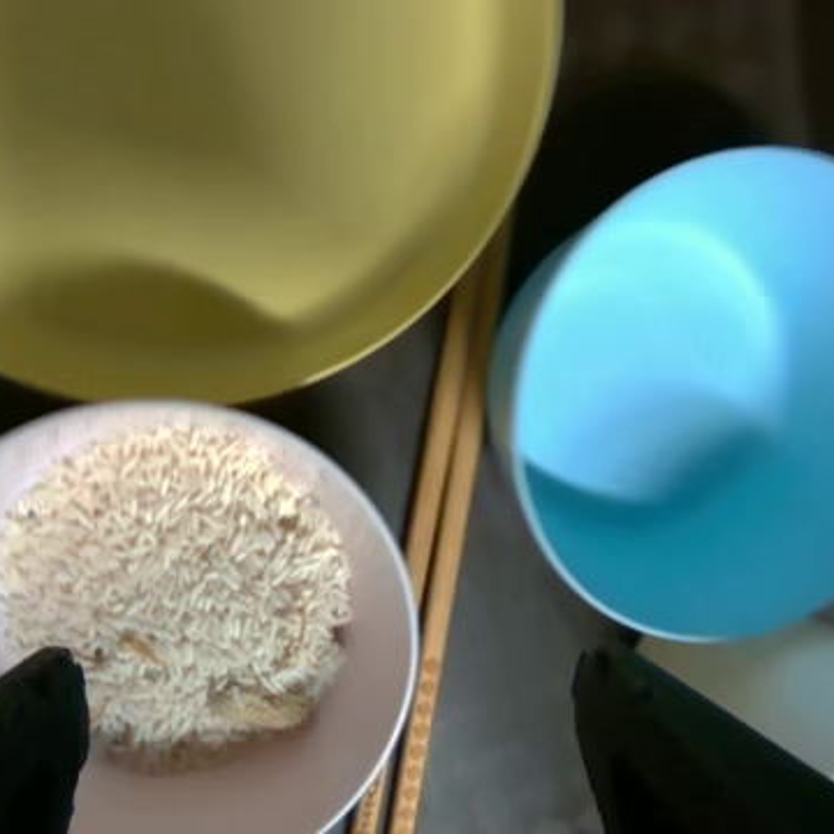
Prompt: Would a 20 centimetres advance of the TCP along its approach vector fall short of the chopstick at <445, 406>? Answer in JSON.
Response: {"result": false}

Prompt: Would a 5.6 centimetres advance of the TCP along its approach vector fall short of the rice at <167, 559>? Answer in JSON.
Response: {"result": true}

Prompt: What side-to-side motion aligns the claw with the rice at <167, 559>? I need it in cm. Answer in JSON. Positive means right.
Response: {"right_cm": -4.0}

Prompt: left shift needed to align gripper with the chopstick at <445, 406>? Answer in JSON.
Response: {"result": false}

